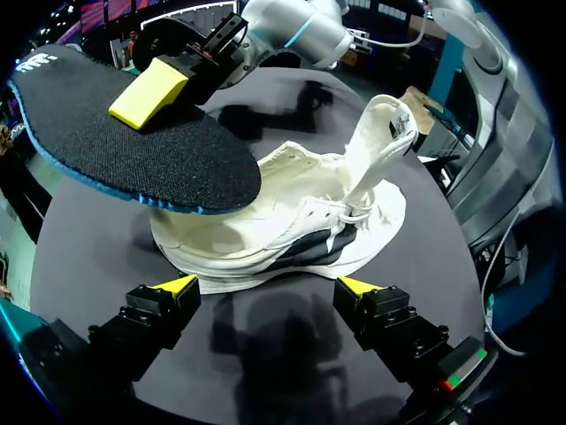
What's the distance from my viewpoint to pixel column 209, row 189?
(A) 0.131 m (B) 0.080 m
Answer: B
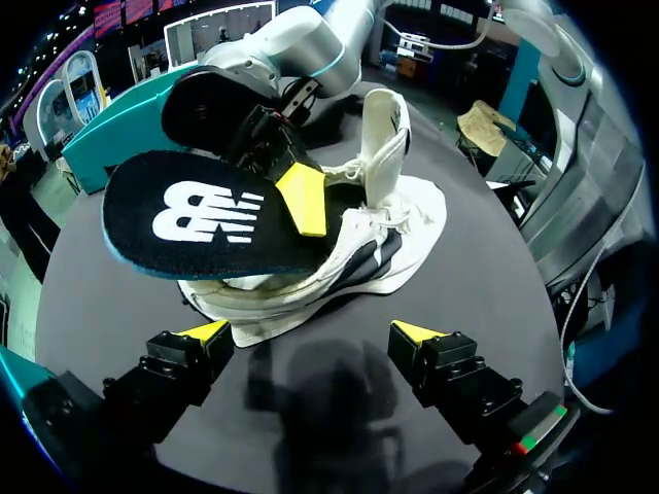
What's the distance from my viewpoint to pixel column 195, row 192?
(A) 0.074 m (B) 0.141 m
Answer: A
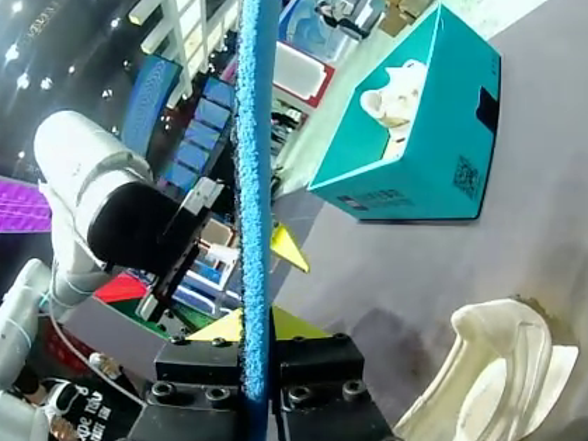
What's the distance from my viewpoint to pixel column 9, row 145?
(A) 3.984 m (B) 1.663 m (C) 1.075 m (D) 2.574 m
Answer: A
